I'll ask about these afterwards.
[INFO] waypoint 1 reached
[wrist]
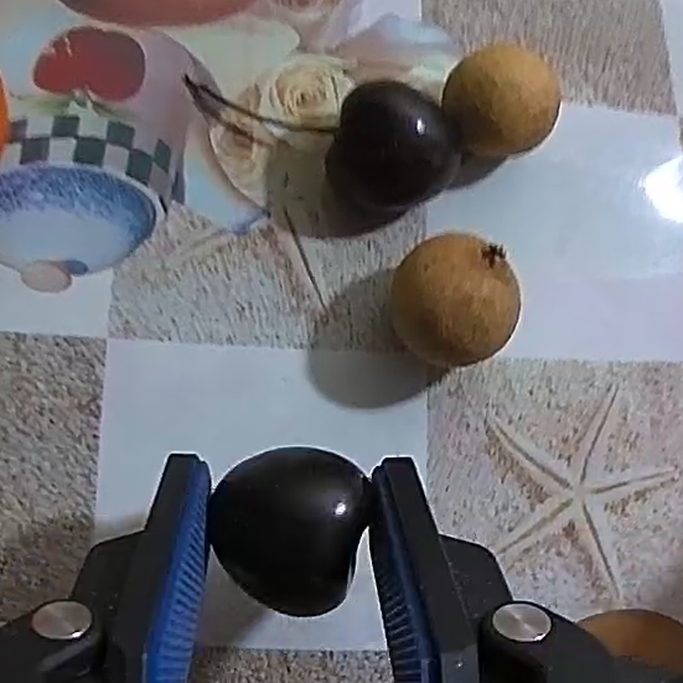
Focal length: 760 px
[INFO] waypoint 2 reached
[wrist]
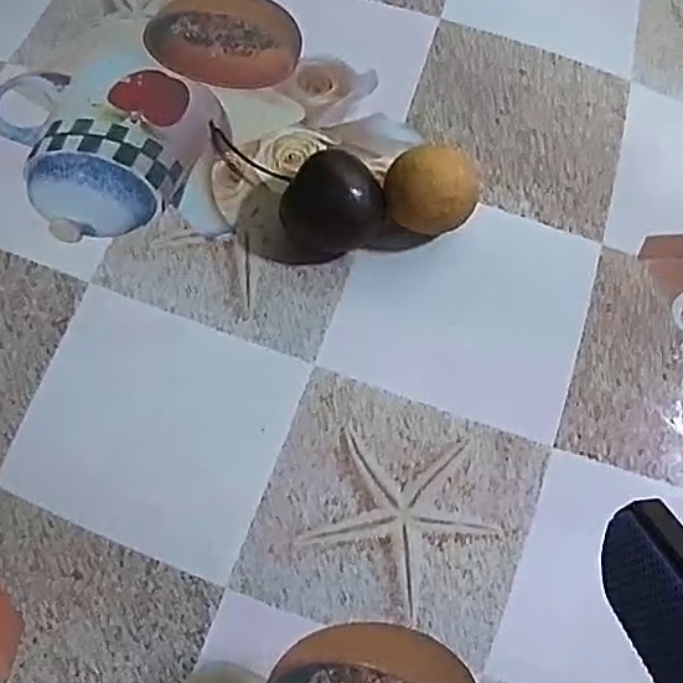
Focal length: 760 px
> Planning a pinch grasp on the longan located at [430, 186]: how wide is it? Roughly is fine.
About 3 cm.
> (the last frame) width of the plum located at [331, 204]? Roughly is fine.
Looks like 3 cm.
